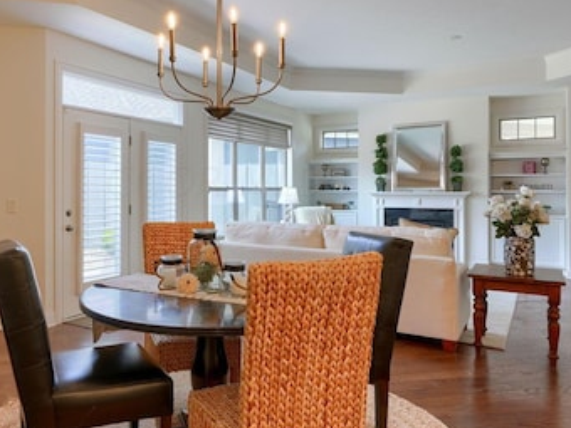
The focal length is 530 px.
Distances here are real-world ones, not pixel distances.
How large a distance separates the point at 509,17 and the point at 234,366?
4.52 m

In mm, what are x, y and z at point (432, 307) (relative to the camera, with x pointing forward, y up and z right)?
(4157, -683, 1056)

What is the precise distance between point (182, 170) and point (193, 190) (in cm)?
35

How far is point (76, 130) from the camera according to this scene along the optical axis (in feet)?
14.9

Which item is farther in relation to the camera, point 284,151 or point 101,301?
point 284,151

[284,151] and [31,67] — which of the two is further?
[284,151]

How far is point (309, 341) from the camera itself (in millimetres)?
1681

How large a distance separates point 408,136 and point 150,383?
7.25 meters

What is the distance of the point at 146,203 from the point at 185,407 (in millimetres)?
2991

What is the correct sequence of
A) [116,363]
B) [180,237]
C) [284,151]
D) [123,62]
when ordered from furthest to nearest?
[284,151], [123,62], [180,237], [116,363]

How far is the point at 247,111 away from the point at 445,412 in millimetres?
5436

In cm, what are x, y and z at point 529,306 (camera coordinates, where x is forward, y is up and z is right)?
(572, -90, 238)

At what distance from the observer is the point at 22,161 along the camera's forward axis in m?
4.14

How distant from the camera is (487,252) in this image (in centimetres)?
829

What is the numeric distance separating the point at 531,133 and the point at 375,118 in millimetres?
2254

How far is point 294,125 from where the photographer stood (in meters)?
9.16

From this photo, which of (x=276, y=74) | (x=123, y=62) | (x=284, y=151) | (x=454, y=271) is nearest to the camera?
(x=454, y=271)

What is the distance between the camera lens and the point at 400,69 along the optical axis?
7.78 meters

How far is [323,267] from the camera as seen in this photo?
1636 mm

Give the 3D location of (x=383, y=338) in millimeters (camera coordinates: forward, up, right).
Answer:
(2543, -560, 431)

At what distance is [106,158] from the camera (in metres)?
4.92

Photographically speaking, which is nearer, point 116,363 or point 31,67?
point 116,363

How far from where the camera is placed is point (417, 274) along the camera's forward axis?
417 centimetres
